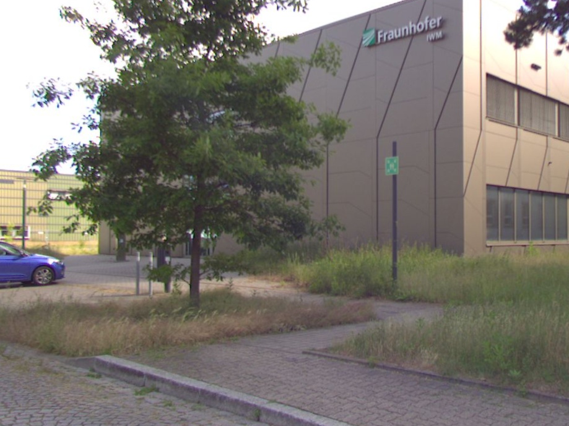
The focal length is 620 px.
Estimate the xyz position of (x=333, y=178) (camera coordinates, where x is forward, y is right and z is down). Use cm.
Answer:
(2556, 206, -138)

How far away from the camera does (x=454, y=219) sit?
2107cm

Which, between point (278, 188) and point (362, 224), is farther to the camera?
point (362, 224)

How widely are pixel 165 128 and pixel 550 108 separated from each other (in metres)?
21.4

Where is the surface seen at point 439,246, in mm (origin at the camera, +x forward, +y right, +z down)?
(21517, 5544, 1158)

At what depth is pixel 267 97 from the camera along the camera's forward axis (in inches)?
416

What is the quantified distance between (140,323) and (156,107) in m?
3.30

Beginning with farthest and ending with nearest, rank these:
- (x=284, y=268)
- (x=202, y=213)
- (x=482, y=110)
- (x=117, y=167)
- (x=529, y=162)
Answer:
(x=529, y=162) > (x=482, y=110) > (x=284, y=268) > (x=202, y=213) > (x=117, y=167)

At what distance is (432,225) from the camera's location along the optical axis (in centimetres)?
2180

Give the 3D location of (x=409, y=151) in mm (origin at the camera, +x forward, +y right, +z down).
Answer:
(22545, 4647, -2245)

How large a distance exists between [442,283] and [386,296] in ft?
4.26

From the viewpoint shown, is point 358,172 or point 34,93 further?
point 358,172

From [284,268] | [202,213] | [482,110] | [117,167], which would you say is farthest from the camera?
[482,110]

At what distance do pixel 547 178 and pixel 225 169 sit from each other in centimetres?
2054

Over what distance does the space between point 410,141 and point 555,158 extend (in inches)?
313

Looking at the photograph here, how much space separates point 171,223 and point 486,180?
49.2 feet

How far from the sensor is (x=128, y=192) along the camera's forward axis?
1138cm

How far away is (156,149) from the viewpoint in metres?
9.53

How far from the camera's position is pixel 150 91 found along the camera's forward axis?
351 inches

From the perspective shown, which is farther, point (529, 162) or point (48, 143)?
point (529, 162)

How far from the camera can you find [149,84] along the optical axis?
9.56 m

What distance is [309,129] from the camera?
11.0 metres

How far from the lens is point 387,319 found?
34.9 feet
